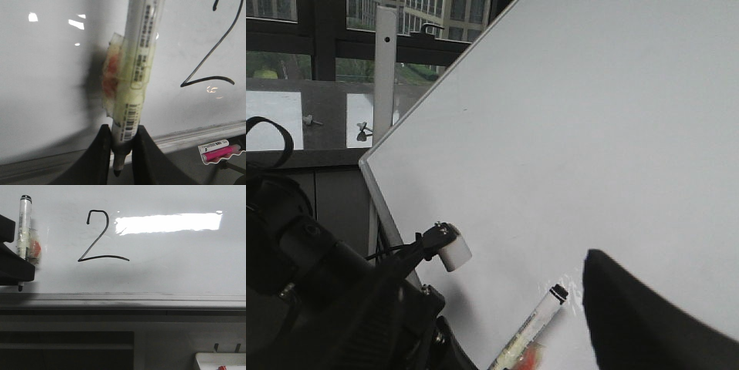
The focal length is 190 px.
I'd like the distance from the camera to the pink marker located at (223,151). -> About 42.5 centimetres from the camera.
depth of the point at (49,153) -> The point at (49,153) sits about 12.8 centimetres away.
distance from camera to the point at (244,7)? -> About 16.1 centimetres from the camera.
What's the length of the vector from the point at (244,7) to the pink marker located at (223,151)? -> Estimated: 36.0 centimetres.
